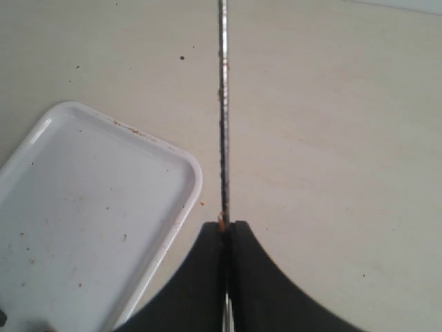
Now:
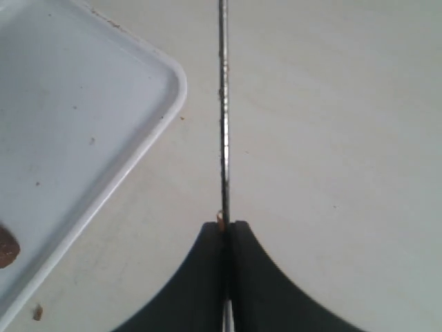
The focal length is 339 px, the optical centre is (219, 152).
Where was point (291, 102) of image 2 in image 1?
[298, 174]
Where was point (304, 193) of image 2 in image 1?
[327, 261]
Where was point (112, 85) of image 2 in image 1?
[137, 183]
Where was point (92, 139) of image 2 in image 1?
[124, 235]
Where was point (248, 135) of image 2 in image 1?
[264, 210]
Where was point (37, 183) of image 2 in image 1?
[80, 284]
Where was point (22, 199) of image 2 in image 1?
[68, 302]
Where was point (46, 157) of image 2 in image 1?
[86, 258]
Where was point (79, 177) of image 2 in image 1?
[116, 273]
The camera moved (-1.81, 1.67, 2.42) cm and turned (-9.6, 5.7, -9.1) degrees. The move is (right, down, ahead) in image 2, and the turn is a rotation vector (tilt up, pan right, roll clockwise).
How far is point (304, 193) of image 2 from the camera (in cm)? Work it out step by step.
In image 1: (327, 261)
Lens distortion: small
Corrected for the turn = (327, 261) rotated by (9.6, -5.7, 9.1) degrees = (274, 211)
Disparity in x = 274 − 304 = -30 px
Pixels from centre = 274 − 219 = 55 px
Depth = (focal length × move right − pixels from centre × move ahead) / disparity = (339 × (-1.81) − 55 × 2.42) / (-30) = (-613.59 − 133.1) / (-30) = -746.69 / (-30) = 24.9 cm
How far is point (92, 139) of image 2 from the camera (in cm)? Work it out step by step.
In image 1: (124, 235)
Lens distortion: small
Corrected for the turn = (124, 235) rotated by (9.6, -5.7, 9.1) degrees = (81, 160)
Disparity in y = 160 − 139 = 21 px
Pixels from centre = 160 − 152 = 8 px
Depth = (focal length × move down − pixels from centre × move ahead) / disparity = (339 × 1.67 − 8 × 2.42) / 21 = (566.13 − 19.36) / 21 = 546.77 / 21 = 26.0 cm
